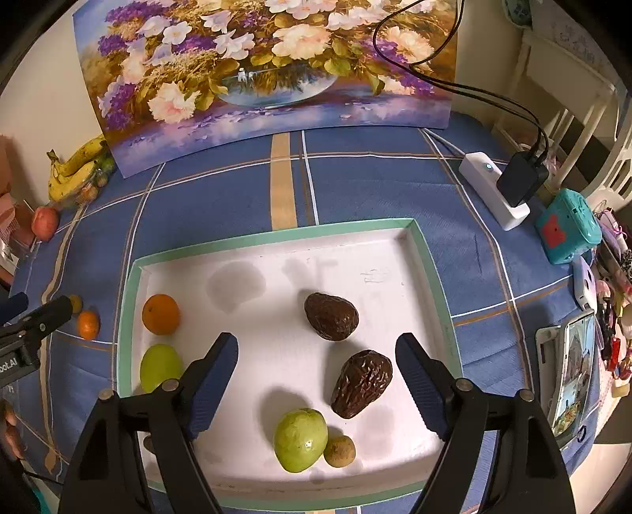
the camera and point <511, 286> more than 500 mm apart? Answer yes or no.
no
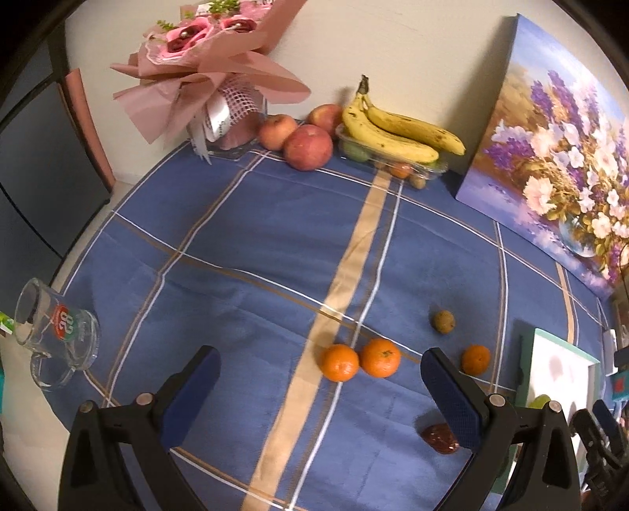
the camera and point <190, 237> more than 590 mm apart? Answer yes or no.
no
